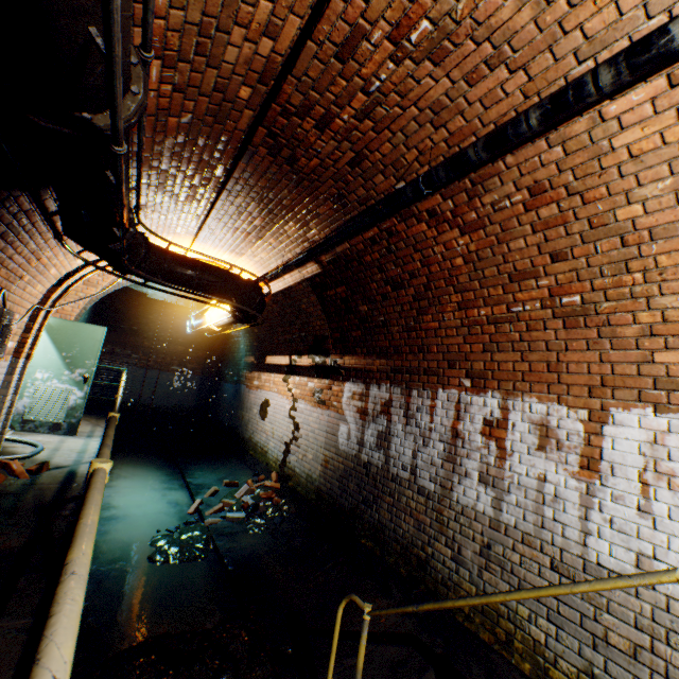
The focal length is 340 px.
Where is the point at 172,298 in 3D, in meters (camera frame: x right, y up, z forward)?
(-13.38, 3.27, 27.19)

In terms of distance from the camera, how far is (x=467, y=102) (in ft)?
7.89

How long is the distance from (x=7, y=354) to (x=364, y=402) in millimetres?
4940

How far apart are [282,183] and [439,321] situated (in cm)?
234

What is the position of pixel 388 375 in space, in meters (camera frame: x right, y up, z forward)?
(0.69, -0.50, 4.78)

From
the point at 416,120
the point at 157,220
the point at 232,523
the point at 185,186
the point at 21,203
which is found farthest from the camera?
the point at 232,523

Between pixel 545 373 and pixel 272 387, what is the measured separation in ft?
21.6

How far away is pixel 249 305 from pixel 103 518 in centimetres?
428

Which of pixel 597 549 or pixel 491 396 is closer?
pixel 597 549

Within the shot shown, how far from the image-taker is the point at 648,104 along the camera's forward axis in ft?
6.33

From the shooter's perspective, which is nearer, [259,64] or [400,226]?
[259,64]

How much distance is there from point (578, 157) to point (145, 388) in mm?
14376

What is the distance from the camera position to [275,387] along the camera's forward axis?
8.31 m

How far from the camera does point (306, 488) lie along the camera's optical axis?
612cm

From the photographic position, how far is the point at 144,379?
12.8 m

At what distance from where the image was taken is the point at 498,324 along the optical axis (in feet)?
10.9

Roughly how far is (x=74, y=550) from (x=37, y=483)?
466 centimetres

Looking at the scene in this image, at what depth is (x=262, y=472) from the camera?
764 cm

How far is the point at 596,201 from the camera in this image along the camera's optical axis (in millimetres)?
2375

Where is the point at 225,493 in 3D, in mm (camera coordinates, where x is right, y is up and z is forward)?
(-2375, -3215, 7070)

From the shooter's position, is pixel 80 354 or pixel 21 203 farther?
pixel 80 354

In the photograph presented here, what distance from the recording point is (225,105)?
281 centimetres

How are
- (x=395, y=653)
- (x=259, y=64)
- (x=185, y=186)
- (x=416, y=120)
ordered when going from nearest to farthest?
1. (x=259, y=64)
2. (x=416, y=120)
3. (x=395, y=653)
4. (x=185, y=186)
